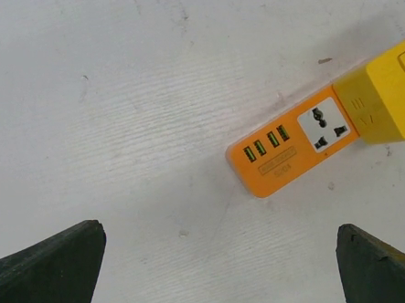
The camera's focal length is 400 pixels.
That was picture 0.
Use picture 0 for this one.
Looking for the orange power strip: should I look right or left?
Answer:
Right.
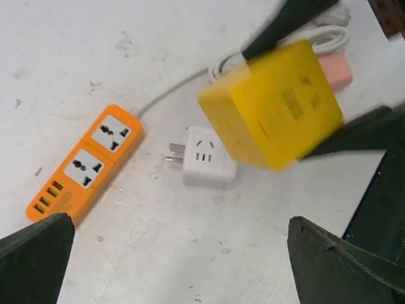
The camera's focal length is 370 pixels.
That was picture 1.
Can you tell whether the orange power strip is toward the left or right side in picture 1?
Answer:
Left.
